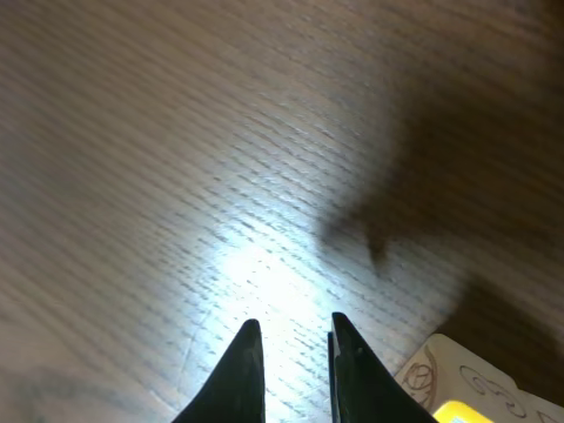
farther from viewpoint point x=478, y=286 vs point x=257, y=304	point x=257, y=304
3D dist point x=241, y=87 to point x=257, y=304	7.3cm
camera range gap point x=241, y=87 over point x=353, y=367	5.1cm
